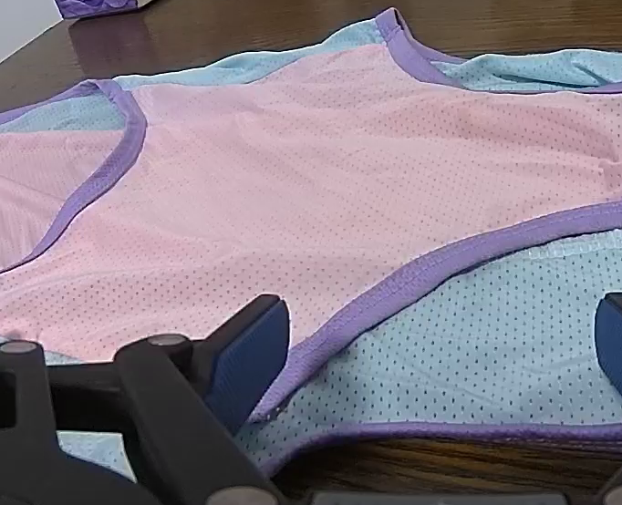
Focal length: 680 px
Between the surface at (x=407, y=35) and the surface at (x=147, y=415), the distance is 306 mm.
Going straight from the surface at (x=97, y=406) to the surface at (x=446, y=62) covers 270 mm.
The surface at (x=97, y=406) and the surface at (x=232, y=192) differ in depth, and the closer of them is the surface at (x=97, y=406).
The estimated depth of the surface at (x=147, y=415) from the camera is 78 mm.
From the camera's viewpoint, the closer of the surface at (x=407, y=35) and the surface at (x=415, y=13) is the surface at (x=407, y=35).
The estimated depth of the surface at (x=120, y=18) from the camera is 620 mm.
The surface at (x=446, y=62) appears at a camera distance of 315 mm.
The Euclidean distance from the surface at (x=232, y=192) to the surface at (x=120, y=18) measures 419 mm.
